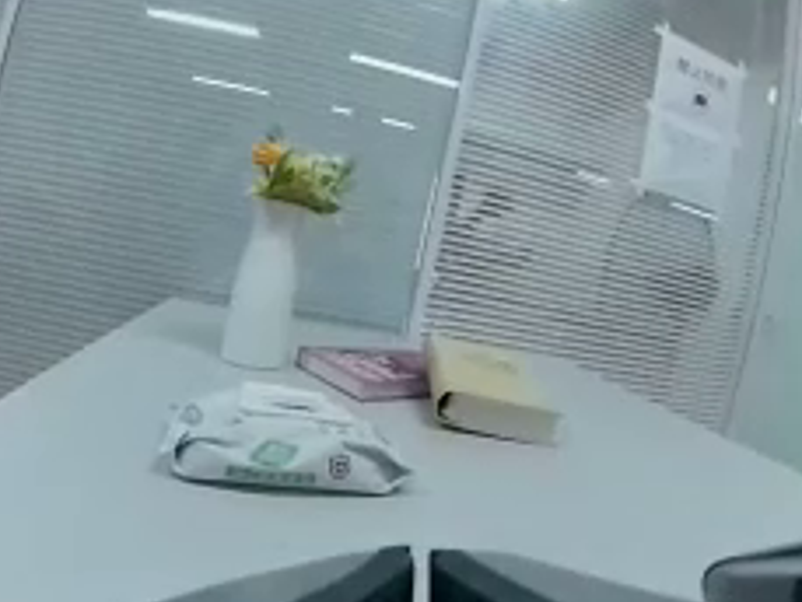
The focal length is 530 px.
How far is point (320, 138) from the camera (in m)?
1.185
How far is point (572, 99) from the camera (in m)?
1.313
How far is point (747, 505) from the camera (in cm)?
53.3
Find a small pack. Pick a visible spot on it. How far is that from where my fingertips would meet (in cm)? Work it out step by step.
Where the fingertips would meet: at (454, 535), depth ≈ 11.0 cm
Small pack: at (288, 435), depth ≈ 39.8 cm
Ahead = object depth - fingertip depth = 39.8 - 11.0 = 28.8 cm
Right of the fingertips ≈ -10.8 cm
Down from the fingertips ≈ 5.9 cm
Total distance = √(ahead² + right² + down²) = √(28.8² + (-10.8)² + 5.9²) = 31.3 cm
